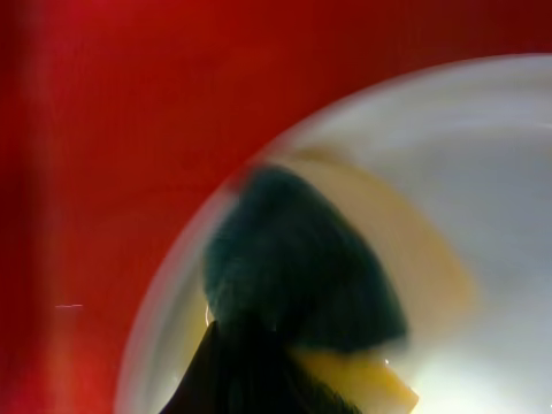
depth at the sponge near (x=303, y=276): 0.109 metres
distance from camera to the surface at (x=470, y=127): 0.104 metres
range to the surface at (x=213, y=308): 0.107 metres
direct distance the sponge near (x=303, y=276)–the surface at (x=307, y=32): 0.069 metres
the surface at (x=191, y=196) / the surface at (x=53, y=197) distance: 0.044 metres
range to the surface at (x=307, y=32): 0.106 metres
